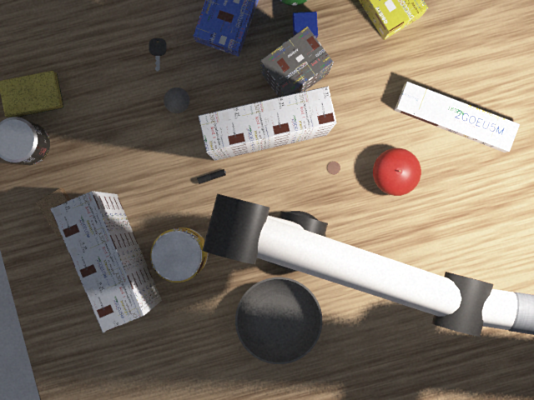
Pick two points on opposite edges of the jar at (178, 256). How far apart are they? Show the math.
Physical span ≈ 7.5 cm
Opposite edges: (173, 229), (184, 281)
Apparent span = √((184 − 173)² + (281 − 229)²) = 53 px
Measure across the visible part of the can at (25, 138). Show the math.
Physical span ≈ 6.7 cm
Opposite edges: (25, 119), (25, 164)
Apparent span = 164 − 119 = 45 px
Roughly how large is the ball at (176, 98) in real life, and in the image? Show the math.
Physical span ≈ 3.8 cm
Opposite edges: (176, 87), (176, 112)
Apparent span = 112 − 87 = 25 px
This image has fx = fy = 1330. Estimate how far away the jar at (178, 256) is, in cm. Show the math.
Depth = focal length × physical span / apparent span = 1330 × 7.5 / 53 = 188.2 cm
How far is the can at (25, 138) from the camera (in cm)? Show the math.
Depth = focal length × physical span / apparent span = 1330 × 6.7 / 45 = 198.0 cm
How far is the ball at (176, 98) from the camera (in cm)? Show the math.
Depth = focal length × physical span / apparent span = 1330 × 3.8 / 25 = 202.2 cm
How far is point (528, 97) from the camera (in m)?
2.046
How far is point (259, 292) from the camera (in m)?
2.029
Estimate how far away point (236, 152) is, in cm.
193.1
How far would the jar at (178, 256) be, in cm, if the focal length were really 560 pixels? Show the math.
Depth = focal length × physical span / apparent span = 560 × 7.5 / 53 = 79.2 cm
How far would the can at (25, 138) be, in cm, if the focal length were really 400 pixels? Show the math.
Depth = focal length × physical span / apparent span = 400 × 6.7 / 45 = 59.6 cm
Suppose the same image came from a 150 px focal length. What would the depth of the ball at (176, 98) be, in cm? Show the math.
Depth = focal length × physical span / apparent span = 150 × 3.8 / 25 = 22.8 cm
